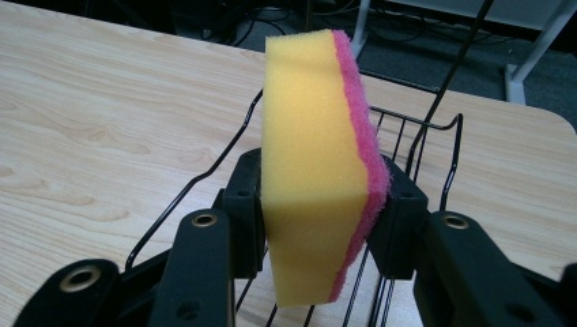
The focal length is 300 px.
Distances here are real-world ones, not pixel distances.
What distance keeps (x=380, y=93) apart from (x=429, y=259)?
267 mm

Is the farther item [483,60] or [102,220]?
[483,60]

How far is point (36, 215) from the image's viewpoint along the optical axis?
0.728 ft

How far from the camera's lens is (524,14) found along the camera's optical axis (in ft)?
3.99

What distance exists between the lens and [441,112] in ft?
0.96

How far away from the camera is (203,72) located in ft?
1.09

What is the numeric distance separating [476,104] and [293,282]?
0.29m

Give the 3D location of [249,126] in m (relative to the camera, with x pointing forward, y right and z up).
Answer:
(0.281, -0.036, 0.035)

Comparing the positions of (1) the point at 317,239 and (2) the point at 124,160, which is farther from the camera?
(2) the point at 124,160

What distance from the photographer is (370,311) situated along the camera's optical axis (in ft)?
0.60

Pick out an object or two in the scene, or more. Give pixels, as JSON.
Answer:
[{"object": "sponge", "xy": [320, 169]}]

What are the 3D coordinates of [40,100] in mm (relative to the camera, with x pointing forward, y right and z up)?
(305, -258, 66)

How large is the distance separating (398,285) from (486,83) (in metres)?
1.55

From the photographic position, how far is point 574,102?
1.32m

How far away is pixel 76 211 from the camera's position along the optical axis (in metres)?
0.22

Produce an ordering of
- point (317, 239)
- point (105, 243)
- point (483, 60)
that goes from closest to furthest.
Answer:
point (317, 239)
point (105, 243)
point (483, 60)

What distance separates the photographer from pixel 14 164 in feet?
0.83

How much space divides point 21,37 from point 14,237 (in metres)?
0.31
